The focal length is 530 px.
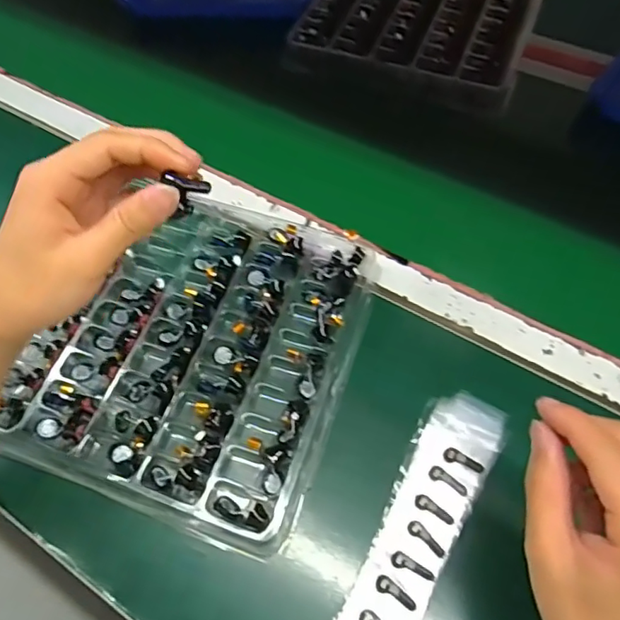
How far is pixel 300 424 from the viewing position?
375mm

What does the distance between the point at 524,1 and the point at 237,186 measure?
420 mm

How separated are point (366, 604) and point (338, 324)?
189 mm

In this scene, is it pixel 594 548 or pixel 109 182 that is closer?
pixel 594 548

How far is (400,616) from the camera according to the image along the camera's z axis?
1.079 ft

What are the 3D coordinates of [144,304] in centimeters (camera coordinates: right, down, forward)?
(-13.5, -0.5, 42.6)

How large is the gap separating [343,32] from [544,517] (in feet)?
1.78

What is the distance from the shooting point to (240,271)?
0.44 m

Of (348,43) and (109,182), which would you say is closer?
(109,182)

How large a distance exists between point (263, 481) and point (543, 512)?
176 millimetres

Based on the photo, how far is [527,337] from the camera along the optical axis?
1.432 feet

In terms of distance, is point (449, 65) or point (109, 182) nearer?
point (109, 182)

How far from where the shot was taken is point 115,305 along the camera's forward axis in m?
0.42

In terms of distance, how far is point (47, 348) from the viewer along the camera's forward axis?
400mm

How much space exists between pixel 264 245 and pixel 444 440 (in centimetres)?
21.1

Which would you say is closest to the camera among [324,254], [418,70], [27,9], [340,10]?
[324,254]

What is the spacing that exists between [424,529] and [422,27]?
53.6 centimetres

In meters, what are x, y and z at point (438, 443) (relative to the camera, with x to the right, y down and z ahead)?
(0.090, 0.094, 0.382)

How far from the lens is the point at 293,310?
0.42m

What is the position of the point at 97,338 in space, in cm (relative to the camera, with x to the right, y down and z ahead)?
(-16.4, 2.2, 40.4)

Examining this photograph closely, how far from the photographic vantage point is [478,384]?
0.47 m

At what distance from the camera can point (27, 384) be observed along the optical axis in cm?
39.5

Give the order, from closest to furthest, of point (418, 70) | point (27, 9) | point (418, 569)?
1. point (418, 569)
2. point (418, 70)
3. point (27, 9)
